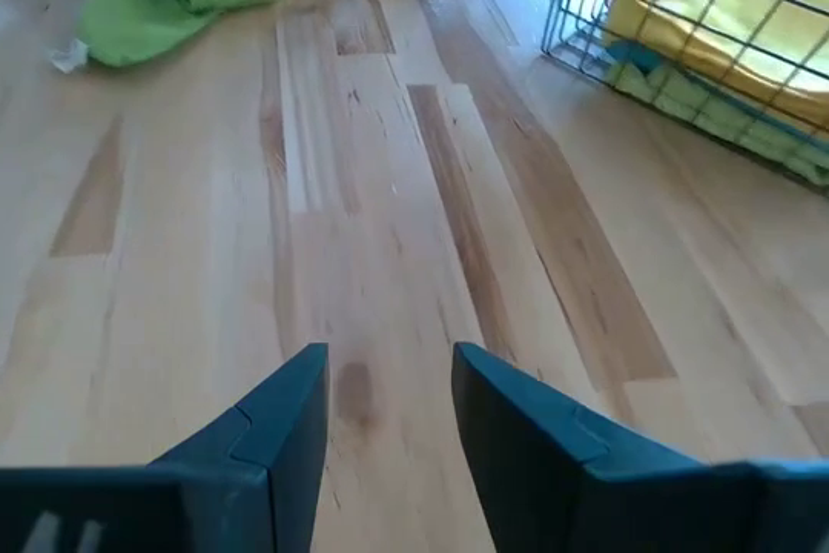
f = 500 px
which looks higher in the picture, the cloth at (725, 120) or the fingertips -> the cloth at (725, 120)
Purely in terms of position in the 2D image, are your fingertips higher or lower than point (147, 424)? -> higher
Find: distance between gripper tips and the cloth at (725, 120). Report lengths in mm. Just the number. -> 339
